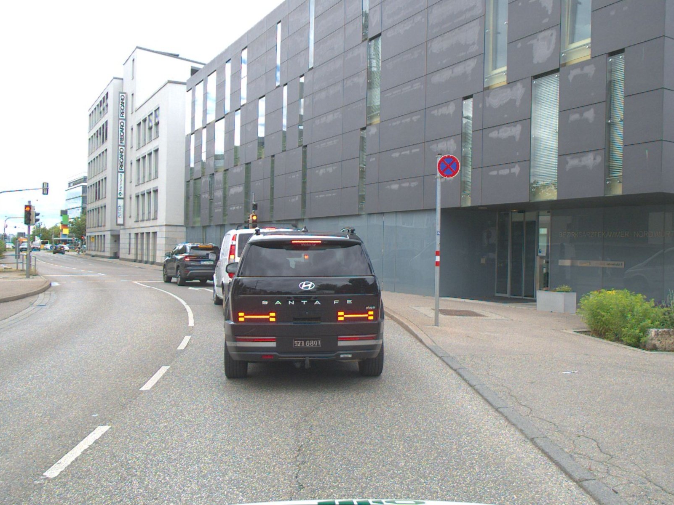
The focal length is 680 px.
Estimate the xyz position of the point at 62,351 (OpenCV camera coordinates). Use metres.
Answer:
(-4.21, 1.44, 10.43)

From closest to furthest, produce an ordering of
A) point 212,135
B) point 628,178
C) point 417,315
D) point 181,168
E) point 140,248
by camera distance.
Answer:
point 417,315, point 628,178, point 212,135, point 181,168, point 140,248

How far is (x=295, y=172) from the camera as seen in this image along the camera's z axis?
32394 millimetres

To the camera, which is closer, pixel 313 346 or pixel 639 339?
pixel 313 346

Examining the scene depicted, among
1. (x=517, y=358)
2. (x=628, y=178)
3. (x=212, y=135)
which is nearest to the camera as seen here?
(x=517, y=358)

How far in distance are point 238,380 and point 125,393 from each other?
136 cm

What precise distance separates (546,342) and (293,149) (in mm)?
23066

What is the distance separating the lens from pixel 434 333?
11575 mm

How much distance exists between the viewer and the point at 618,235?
63.7ft

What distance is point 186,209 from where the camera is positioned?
56924 mm

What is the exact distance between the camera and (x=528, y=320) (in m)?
14.2

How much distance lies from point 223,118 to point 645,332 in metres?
35.6

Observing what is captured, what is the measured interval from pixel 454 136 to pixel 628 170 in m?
6.78

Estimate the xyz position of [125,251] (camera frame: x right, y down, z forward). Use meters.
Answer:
(-22.62, -0.10, 72.80)

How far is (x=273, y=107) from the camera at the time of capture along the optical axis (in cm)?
3507

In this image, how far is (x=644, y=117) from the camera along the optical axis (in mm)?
15108

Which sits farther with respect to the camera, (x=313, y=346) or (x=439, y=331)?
(x=439, y=331)

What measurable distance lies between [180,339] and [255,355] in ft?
15.5

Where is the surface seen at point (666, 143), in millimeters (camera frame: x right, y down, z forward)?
(7095, -2247, 14659)

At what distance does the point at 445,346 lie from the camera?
10387 mm

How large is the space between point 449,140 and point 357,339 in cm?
1502

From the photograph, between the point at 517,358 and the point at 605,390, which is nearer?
the point at 605,390

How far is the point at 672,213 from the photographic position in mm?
18100
